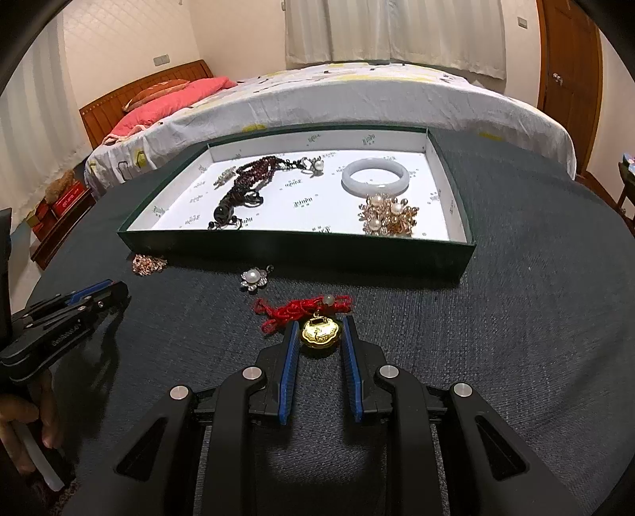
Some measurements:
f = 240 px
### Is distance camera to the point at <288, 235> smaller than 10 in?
Yes.

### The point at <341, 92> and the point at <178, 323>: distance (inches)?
Approx. 21 in.

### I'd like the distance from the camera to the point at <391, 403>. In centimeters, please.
Approx. 7 cm.

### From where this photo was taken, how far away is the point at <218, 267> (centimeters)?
Approx. 18 cm.

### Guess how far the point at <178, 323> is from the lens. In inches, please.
Approx. 6 in.

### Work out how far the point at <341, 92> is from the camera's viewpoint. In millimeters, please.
Approx. 434 mm.

